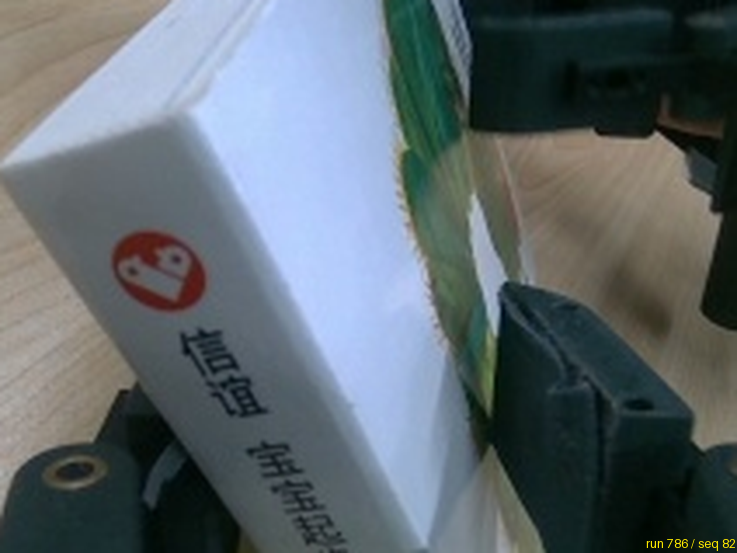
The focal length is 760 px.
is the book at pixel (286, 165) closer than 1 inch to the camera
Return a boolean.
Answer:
false
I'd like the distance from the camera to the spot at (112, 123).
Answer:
~2.1 inches
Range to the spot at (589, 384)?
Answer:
~3.1 inches
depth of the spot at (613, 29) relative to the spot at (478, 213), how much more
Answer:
~0.9 inches
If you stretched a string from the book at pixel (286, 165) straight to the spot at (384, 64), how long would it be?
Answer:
~1.5 inches
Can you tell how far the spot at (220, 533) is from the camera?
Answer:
~2.9 inches
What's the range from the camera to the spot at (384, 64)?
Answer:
~3.7 inches
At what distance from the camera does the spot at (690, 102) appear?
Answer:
~6.6 inches
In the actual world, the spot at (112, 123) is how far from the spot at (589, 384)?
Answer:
~2.0 inches
